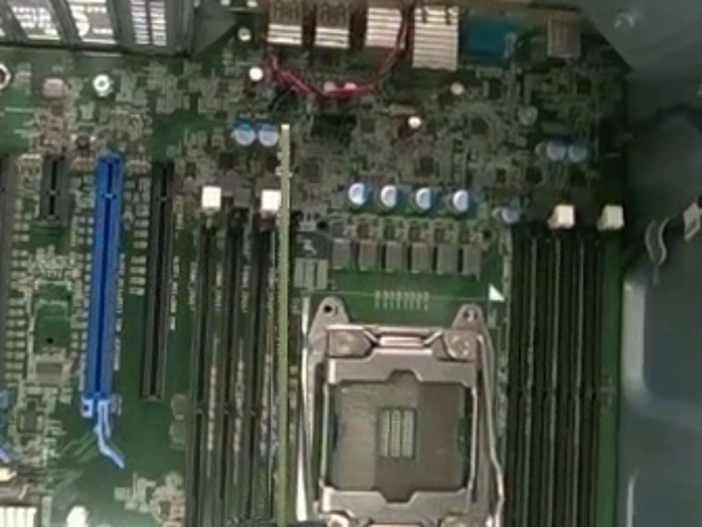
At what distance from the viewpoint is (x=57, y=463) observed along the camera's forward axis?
0.979ft

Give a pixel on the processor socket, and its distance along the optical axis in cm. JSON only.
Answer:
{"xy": [403, 430], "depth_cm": 32.5}

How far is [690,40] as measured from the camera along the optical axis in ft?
0.883

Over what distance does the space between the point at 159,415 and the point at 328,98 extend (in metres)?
0.139

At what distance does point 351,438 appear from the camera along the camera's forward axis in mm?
320

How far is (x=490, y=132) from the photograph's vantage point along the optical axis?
340 mm

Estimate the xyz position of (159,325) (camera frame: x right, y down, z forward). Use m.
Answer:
(-0.073, 0.024, 0.306)

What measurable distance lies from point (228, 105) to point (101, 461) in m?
0.145

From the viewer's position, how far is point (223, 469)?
31.0 cm

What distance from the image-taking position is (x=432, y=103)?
0.334 m

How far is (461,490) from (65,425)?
0.154 meters

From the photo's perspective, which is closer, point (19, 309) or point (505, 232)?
point (19, 309)

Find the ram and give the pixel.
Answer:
[284, 336]

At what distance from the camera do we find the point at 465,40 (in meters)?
0.328

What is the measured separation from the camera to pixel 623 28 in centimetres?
28.3

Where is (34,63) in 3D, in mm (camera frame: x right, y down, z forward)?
(-122, -77, 301)

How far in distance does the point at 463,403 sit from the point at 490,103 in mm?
120

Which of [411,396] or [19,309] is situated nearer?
[19,309]
